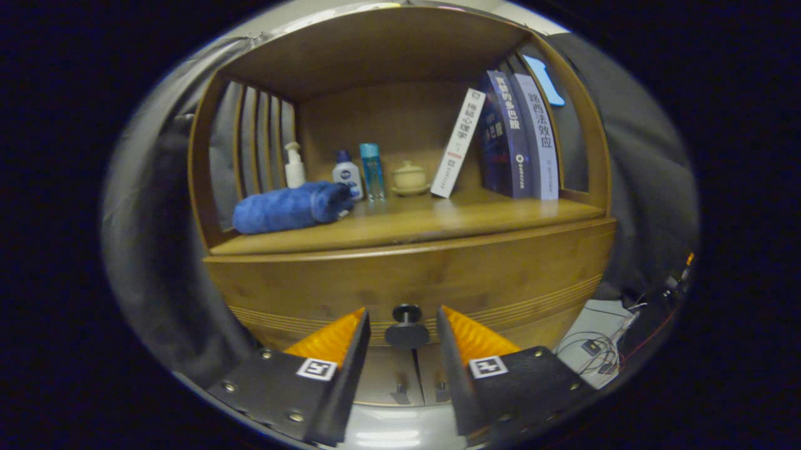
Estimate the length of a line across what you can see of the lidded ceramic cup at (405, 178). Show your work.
Physical size ~ 6.9 cm
Edge pixels: (392, 178), (427, 178)
Apparent size = 427 - 392 = 35 px
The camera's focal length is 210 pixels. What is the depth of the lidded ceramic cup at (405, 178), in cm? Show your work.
Distance = focal length * physical size / apparent size = 210 * 6.9 / 35 = 41.4 cm
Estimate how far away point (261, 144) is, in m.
0.30
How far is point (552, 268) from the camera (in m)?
0.17
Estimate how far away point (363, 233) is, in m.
0.20
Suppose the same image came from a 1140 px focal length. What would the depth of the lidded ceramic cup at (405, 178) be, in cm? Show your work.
Distance = focal length * physical size / apparent size = 1140 * 6.9 / 35 = 224.7 cm
